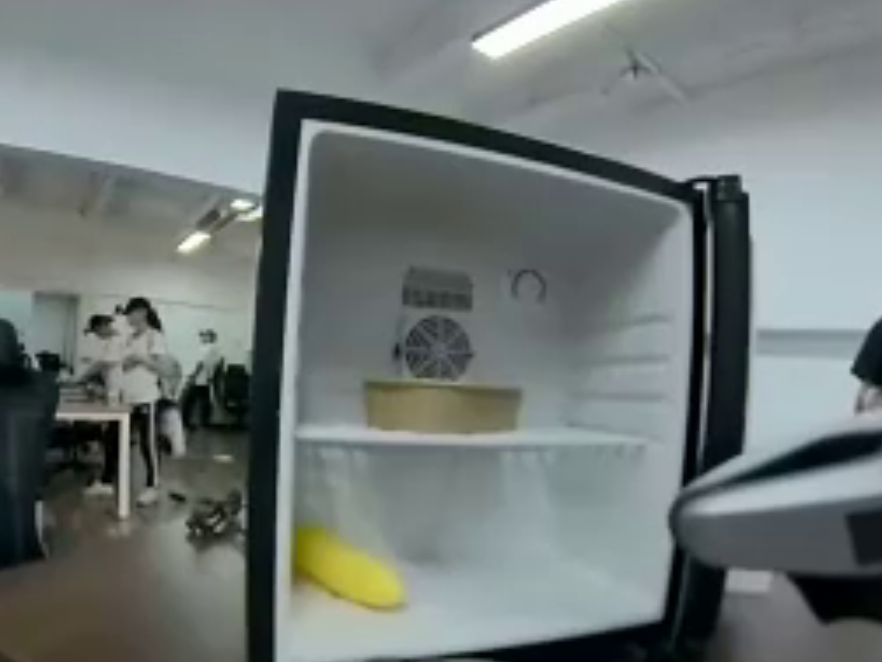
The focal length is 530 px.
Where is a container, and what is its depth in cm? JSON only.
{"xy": [449, 411], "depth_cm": 47.0}
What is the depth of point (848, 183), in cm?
235.6
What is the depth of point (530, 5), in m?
2.227
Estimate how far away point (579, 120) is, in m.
3.765
